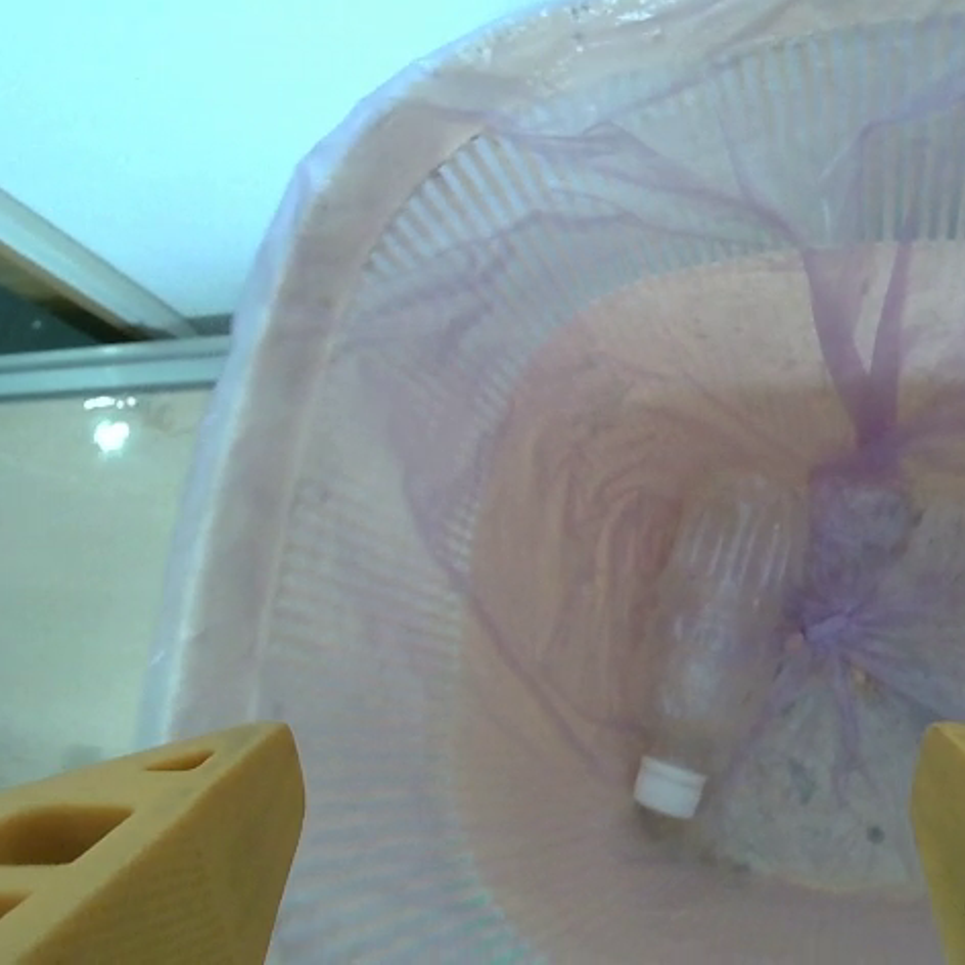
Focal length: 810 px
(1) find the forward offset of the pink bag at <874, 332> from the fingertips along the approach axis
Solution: Estimated 22.5 cm.
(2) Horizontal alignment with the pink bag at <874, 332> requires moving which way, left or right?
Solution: Right for the pink bag at <874, 332>.
